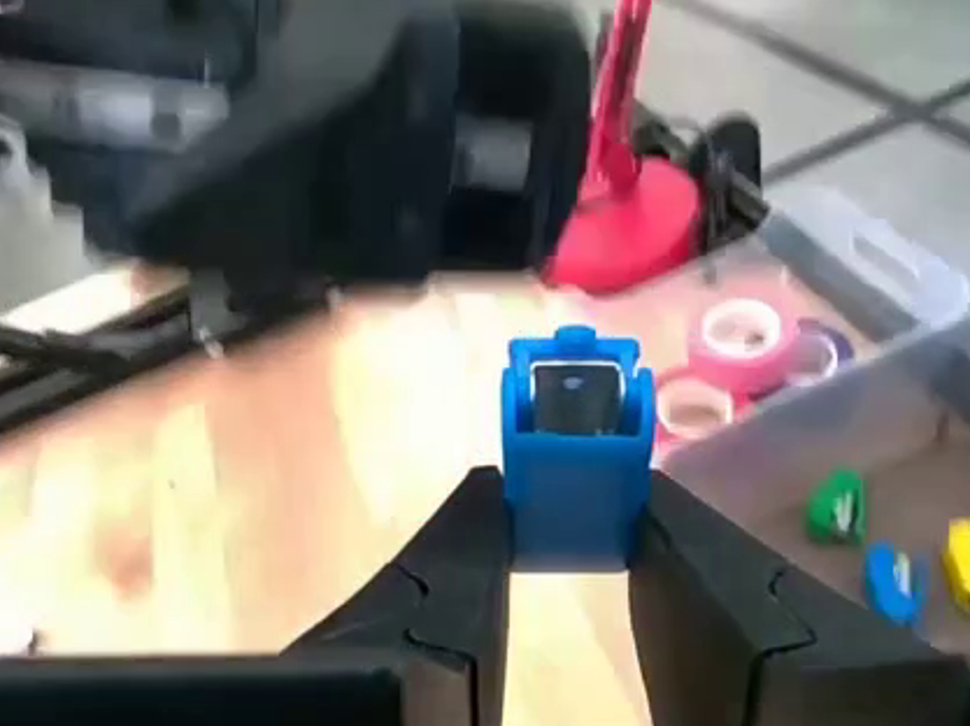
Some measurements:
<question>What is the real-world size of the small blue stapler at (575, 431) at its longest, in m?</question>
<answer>0.031 m.</answer>
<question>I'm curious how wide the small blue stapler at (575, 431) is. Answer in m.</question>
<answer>0.018 m.</answer>
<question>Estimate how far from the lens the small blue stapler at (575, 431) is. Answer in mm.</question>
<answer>93 mm.</answer>
